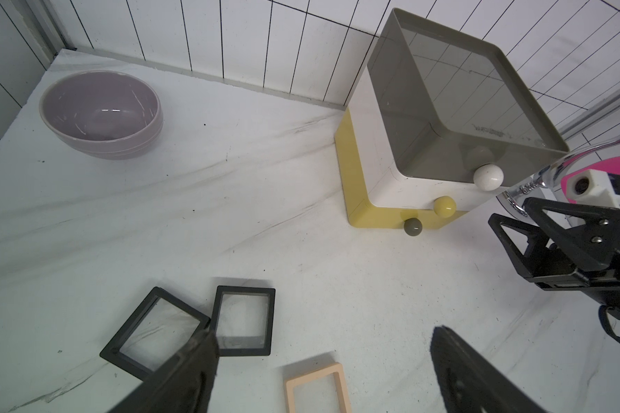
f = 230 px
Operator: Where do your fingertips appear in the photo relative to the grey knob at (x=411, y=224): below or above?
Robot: below
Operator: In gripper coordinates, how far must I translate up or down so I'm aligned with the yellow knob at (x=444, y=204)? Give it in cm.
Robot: 5.6 cm down
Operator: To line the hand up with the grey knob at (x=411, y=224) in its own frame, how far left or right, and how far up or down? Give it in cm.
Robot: 15.3 cm to the right, then 10.8 cm down
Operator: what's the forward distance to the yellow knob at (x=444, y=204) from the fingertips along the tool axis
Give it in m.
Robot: 0.226 m
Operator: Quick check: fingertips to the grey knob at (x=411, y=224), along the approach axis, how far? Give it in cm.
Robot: 26.1 cm
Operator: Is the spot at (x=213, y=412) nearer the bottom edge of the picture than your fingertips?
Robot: yes
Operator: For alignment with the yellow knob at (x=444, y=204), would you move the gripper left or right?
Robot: right
